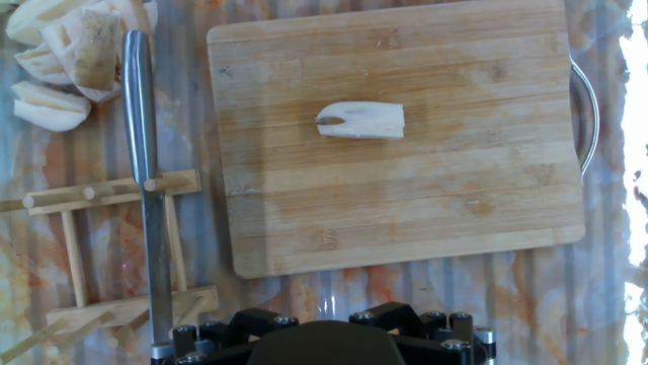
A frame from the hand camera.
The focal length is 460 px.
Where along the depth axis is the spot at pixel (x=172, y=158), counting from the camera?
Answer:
440 millimeters
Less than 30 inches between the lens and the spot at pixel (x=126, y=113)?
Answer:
Yes
